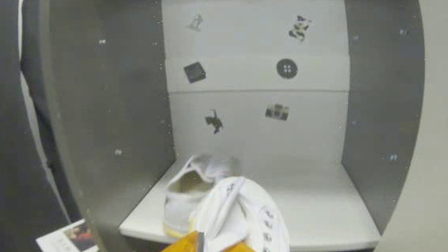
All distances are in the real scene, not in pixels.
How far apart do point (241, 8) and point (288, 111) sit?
0.770ft

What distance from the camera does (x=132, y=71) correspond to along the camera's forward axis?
0.356 meters

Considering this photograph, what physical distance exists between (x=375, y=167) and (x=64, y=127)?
15.31 inches

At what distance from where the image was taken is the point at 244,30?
1.435ft

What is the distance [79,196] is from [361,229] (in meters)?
0.346

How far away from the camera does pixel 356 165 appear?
1.269 ft

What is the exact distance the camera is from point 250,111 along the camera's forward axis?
0.477 m

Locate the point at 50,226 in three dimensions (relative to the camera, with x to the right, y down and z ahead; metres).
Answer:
(-0.691, 0.466, 0.778)

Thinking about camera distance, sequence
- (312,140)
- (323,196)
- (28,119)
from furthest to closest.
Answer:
(28,119) → (312,140) → (323,196)

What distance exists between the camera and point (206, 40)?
1.486 ft

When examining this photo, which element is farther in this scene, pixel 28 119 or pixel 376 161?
pixel 28 119

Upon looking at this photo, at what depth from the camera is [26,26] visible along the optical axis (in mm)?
688

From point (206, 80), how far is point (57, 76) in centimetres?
29.9

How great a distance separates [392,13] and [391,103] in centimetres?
12.8

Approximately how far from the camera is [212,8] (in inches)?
17.08

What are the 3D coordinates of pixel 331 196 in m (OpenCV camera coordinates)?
(0.171, 0.124, 0.363)

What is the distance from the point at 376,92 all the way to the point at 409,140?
118 mm

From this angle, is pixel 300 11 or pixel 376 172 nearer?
pixel 376 172

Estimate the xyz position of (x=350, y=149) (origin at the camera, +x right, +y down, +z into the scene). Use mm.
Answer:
(231, 48, 422)

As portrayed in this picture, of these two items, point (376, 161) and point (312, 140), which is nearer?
point (376, 161)

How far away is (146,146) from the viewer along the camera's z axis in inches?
15.63

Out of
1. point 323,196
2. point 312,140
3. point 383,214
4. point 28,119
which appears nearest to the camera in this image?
point 383,214

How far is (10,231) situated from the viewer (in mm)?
625
